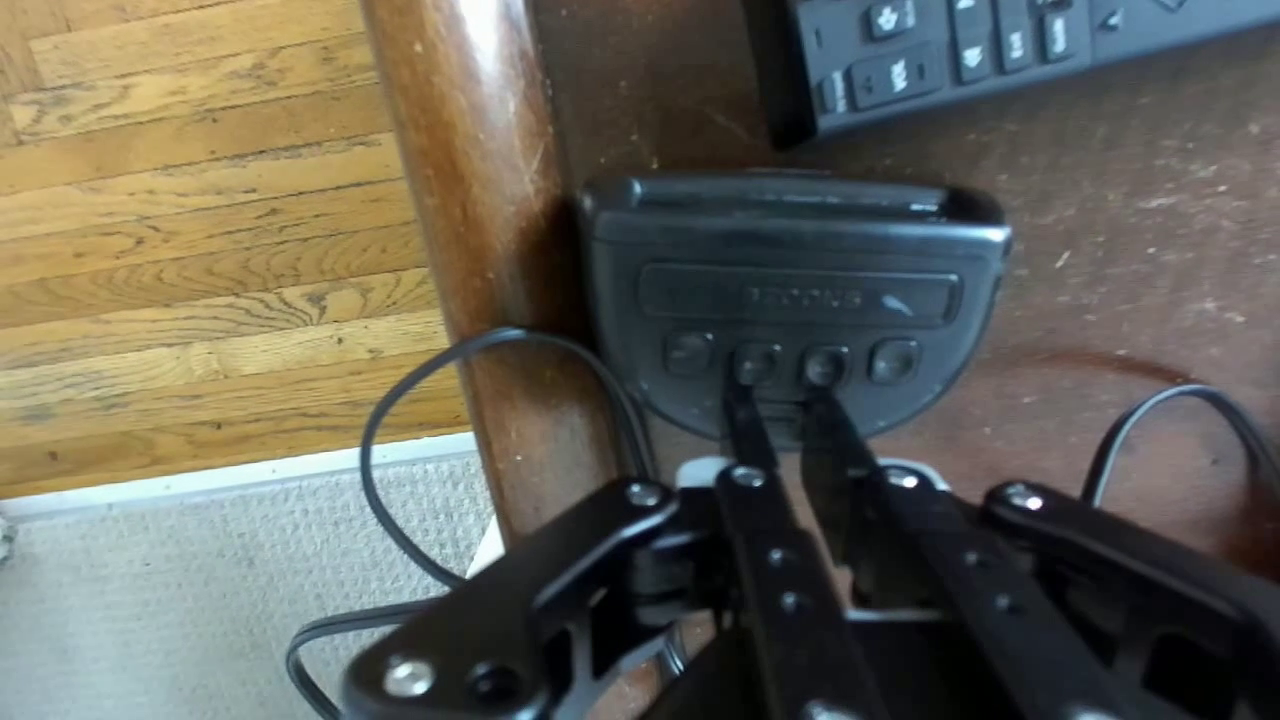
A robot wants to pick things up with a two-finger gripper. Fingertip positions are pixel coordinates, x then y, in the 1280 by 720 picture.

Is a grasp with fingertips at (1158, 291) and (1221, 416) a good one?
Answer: No

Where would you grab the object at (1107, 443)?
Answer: [[1109, 338], [1155, 438]]

